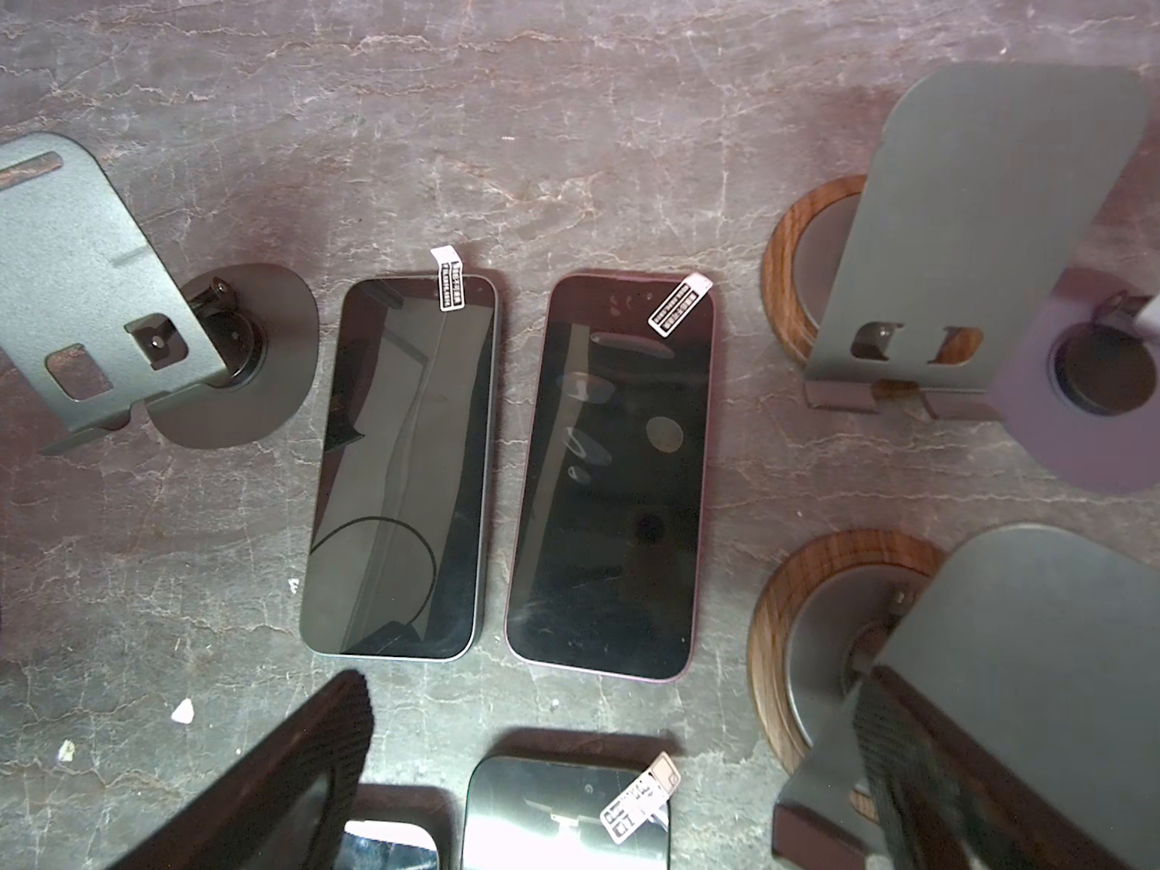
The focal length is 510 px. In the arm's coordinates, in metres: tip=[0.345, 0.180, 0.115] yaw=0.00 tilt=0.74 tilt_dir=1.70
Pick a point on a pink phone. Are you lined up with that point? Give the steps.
Pink phone: at (609, 475)
Where the gripper would land if lowered vertically: (630, 633)
Error right in the picture ~ -0.007 m
Error up in the picture ~ 0.055 m
Picture right, in the arm's axes = (cos(yaw), sin(yaw)) = (cos(0.00), sin(0.00)) = (1.000, 0.000)
Picture up, in the arm's axes = (-sin(yaw), cos(yaw)) = (0.000, 1.000)
Move = error right * picture right + error up * picture up = -0.007 * (1.000, 0.000) + 0.055 * (0.000, 1.000) = (-0.007, 0.055) m
Goal = tip + move = (0.345, 0.180) + (-0.007, 0.055) = (0.338, 0.235) m
Length of the move = sqrt((-0.007)**2 + 0.055**2) = 0.055 m
Lined up (within 0.02 m)? 0.055 >= 0.02, so no
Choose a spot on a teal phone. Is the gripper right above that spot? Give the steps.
Teal phone: at (401, 466)
Where the gripper would land if lowered vertically: (630, 633)
Error right in the picture ~ -0.093 m
Error up in the picture ~ 0.060 m
Picture right, in the arm's axes = (cos(yaw), sin(yaw)) = (cos(0.00), sin(0.00)) = (1.000, 0.000)
Picture up, in the arm's axes = (-sin(yaw), cos(yaw)) = (0.000, 1.000)
Move = error right * picture right + error up * picture up = -0.093 * (1.000, 0.000) + 0.060 * (0.000, 1.000) = (-0.093, 0.060) m
Goal = tip + move = (0.345, 0.180) + (-0.093, 0.060) = (0.252, 0.240) m
Length of the move = sqrt((-0.093)**2 + 0.060**2) = 0.111 m
Lined up (within 0.02 m)? 0.111 >= 0.02, so no
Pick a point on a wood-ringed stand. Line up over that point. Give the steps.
Wood-ringed stand: at (978, 225)
Where the gripper would land if lowered vertically: (630, 633)
Error right in the picture ~ 0.110 m
Error up in the picture ~ 0.115 m
Picture right, in the arm's axes = (cos(yaw), sin(yaw)) = (cos(0.00), sin(0.00)) = (1.000, 0.000)
Picture up, in the arm's axes = (-sin(yaw), cos(yaw)) = (0.000, 1.000)
Move = error right * picture right + error up * picture up = 0.110 * (1.000, 0.000) + 0.115 * (0.000, 1.000) = (0.110, 0.115) m
Goal = tip + move = (0.345, 0.180) + (0.110, 0.115) = (0.455, 0.295) m
Length of the move = sqrt(0.110**2 + 0.115**2) = 0.159 m
Lined up already (within 0.02 m)? 0.159 >= 0.02, so no
